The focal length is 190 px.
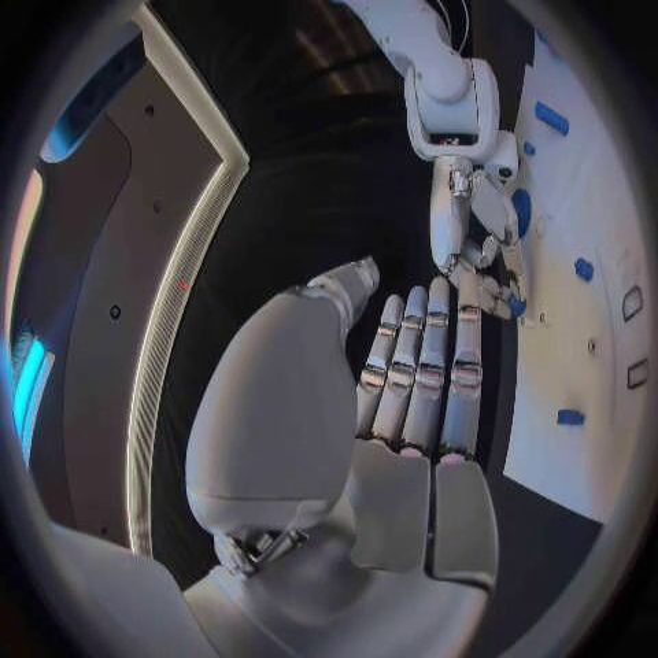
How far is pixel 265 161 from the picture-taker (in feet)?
4.042

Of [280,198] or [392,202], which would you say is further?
[280,198]

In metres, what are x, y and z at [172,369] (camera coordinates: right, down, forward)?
(-1.019, 0.206, 0.908)

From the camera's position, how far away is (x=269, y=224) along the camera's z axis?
3.059 ft

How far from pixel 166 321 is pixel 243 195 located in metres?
0.904

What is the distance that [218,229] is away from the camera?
3.732 ft

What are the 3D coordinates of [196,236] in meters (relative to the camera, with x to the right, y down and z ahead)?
(-0.969, -0.531, 1.057)

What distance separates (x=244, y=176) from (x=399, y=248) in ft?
4.709

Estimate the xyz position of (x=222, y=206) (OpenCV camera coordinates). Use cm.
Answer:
(-85.0, -76.5, 117.8)

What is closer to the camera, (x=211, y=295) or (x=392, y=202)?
(x=392, y=202)

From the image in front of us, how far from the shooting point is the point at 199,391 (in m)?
0.775

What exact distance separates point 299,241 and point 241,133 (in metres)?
1.192

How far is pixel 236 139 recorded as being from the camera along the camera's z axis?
3.845ft

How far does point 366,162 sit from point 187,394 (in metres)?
1.398

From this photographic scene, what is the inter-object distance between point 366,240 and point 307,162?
28.16 inches

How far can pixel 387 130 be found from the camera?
870 millimetres

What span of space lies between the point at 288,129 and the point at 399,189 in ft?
3.399

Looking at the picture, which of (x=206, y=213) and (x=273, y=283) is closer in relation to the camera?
(x=273, y=283)

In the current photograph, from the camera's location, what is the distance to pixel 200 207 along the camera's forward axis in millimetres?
1063

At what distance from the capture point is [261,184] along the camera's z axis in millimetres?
1116

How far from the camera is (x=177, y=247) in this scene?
38.33 inches
